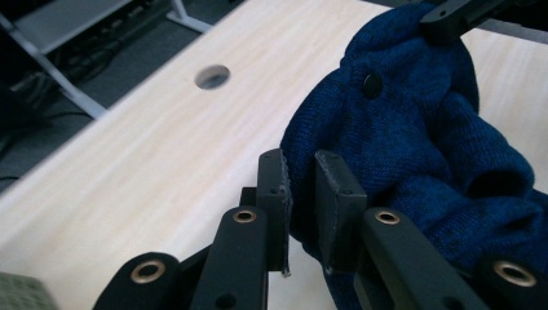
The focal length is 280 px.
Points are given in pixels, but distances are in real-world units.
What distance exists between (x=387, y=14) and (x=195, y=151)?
23.8 centimetres

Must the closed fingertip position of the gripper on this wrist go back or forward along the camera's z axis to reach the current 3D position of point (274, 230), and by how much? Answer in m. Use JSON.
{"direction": "back", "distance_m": 0.036}

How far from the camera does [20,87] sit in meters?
1.76

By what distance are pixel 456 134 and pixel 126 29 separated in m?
2.39

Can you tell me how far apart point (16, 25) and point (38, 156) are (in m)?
0.64

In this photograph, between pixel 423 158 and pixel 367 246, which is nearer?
pixel 367 246

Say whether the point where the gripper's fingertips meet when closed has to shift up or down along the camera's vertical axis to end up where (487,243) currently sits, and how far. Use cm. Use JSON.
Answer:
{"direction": "down", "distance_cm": 2.2}

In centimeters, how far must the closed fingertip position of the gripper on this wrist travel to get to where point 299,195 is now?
1.5

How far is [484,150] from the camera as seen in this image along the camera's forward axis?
127 mm

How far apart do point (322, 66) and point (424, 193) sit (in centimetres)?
29.9

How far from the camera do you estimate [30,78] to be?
1766 mm

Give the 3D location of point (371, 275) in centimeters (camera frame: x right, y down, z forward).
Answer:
(2.4, 2.9, 6.7)

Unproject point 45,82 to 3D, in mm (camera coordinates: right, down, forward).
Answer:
(-1464, -470, 1783)

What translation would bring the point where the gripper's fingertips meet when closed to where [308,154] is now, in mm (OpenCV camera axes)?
(2, -8, -16)

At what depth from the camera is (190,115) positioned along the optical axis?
354mm

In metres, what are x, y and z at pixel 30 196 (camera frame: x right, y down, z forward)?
(-0.279, 0.048, 0.318)

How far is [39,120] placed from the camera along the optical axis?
127.6 cm

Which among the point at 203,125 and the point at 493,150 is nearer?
the point at 493,150

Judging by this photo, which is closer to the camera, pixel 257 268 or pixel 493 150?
pixel 257 268

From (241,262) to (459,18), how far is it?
0.17 metres

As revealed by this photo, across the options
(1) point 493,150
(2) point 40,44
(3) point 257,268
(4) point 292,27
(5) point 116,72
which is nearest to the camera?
(3) point 257,268

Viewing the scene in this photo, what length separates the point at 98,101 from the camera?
1622 mm

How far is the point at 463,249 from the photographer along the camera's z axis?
0.300ft

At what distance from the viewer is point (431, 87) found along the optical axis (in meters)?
0.15

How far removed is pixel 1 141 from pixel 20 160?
0.706 ft

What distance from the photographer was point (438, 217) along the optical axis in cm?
9.6

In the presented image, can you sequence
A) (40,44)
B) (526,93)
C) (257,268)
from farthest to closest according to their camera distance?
(40,44) → (526,93) → (257,268)
